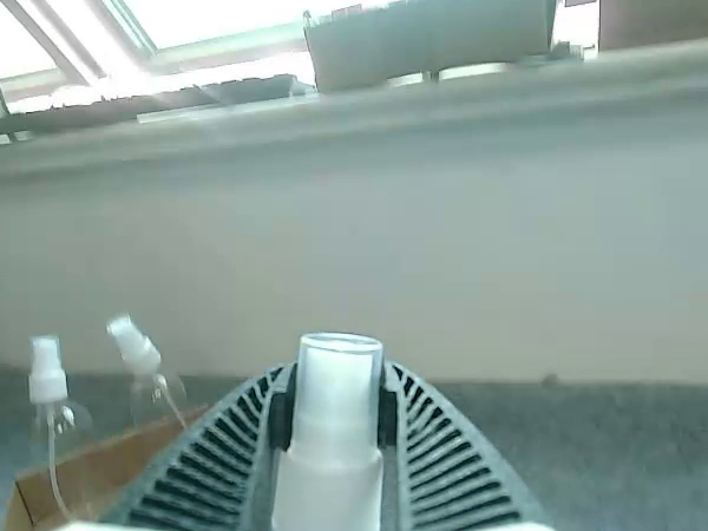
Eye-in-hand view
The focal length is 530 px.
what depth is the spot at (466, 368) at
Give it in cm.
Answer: 50.9
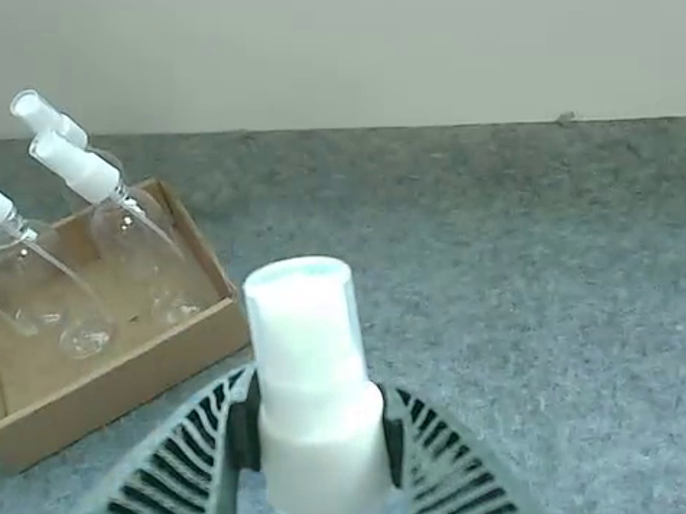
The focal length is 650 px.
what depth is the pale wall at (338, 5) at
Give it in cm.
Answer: 46.5
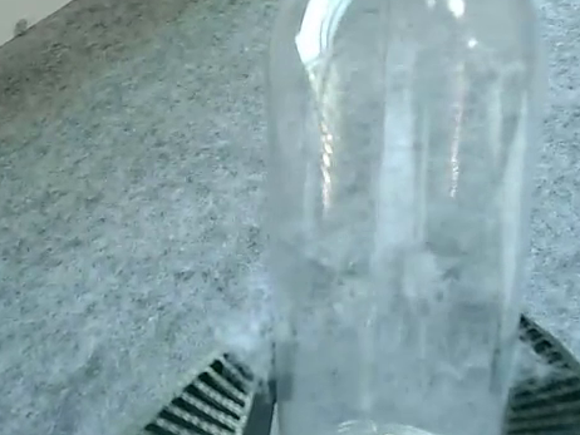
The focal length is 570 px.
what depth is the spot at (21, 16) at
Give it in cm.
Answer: 43.9
